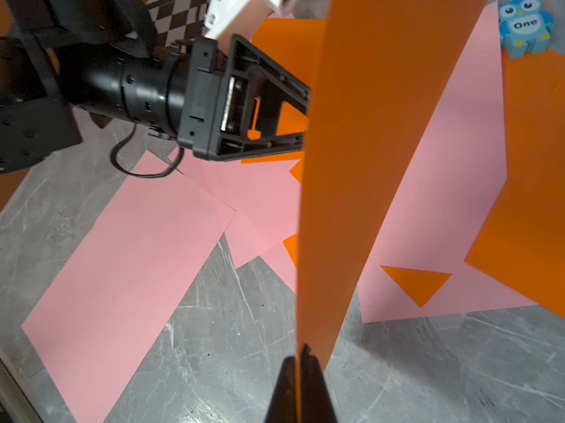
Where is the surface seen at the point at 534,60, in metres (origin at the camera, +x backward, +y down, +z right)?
(-0.340, -0.161, 0.288)

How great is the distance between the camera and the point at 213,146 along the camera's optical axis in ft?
0.602

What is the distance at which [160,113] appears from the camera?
22.8 cm

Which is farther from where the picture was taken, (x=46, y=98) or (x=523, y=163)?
(x=523, y=163)

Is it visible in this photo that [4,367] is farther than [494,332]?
Yes

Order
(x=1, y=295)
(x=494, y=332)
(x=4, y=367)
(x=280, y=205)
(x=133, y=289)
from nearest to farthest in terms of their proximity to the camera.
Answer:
1. (x=494, y=332)
2. (x=280, y=205)
3. (x=133, y=289)
4. (x=4, y=367)
5. (x=1, y=295)

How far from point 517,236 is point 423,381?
0.155 meters

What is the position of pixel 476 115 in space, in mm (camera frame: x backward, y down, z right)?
(-345, -102, 221)

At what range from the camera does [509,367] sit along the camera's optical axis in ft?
0.893

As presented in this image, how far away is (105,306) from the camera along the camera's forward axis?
455 mm

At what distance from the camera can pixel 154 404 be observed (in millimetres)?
385

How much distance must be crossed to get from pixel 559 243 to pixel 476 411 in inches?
6.25

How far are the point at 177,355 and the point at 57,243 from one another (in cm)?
29.5

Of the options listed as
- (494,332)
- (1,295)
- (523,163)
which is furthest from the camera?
(1,295)

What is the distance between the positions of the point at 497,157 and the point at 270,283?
0.279 metres

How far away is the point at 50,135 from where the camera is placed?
0.723 feet

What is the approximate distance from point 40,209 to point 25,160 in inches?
17.07

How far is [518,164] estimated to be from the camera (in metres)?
0.315

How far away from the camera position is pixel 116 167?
50.7cm

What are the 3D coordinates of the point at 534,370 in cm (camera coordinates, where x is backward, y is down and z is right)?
(-26.5, 12.4, 21.2)

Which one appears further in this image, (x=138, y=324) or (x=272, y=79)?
(x=138, y=324)

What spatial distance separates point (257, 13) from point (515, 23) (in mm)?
314

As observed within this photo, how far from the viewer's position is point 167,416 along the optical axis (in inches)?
14.73
